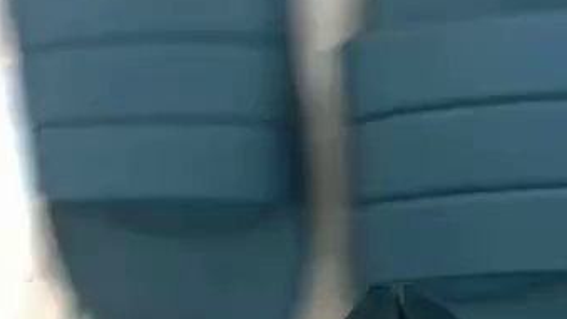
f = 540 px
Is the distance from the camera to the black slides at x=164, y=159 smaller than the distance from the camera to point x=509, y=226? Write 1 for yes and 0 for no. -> 0
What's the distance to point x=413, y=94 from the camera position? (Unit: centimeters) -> 13.9 centimeters
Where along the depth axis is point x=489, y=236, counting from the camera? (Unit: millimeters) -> 131 millimeters
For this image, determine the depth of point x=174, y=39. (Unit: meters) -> 0.160 meters
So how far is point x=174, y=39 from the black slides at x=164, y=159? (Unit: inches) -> 1.3 inches
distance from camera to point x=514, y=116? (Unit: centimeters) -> 13.1 centimeters
